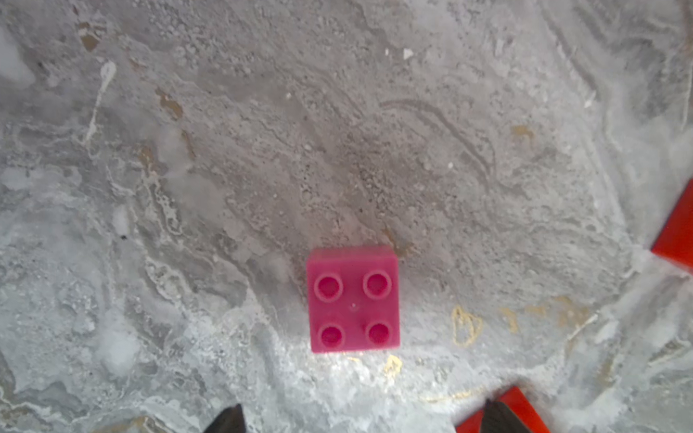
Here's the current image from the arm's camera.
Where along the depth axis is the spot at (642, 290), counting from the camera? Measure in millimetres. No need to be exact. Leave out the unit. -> 136
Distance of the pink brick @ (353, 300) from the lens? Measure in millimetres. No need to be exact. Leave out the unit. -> 116
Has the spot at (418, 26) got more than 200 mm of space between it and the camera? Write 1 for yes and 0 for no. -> 0
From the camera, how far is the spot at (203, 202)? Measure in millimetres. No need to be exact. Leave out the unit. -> 133
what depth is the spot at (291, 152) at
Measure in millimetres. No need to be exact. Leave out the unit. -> 131
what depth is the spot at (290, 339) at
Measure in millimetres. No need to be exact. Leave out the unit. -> 139
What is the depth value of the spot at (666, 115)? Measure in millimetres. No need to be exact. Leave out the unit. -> 128
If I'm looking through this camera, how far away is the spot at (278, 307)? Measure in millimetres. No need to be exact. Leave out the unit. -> 138
